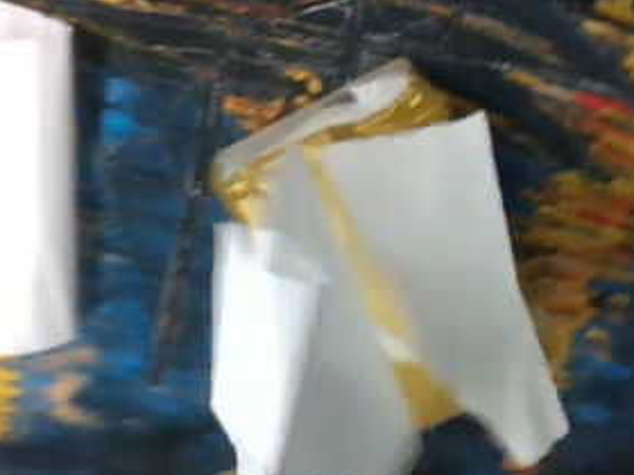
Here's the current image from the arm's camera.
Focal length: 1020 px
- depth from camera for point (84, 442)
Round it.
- 46 cm
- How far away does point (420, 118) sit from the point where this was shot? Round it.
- 38 cm
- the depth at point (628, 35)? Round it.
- 42 cm
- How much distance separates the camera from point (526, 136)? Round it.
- 43 cm
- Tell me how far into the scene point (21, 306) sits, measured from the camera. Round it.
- 42 cm
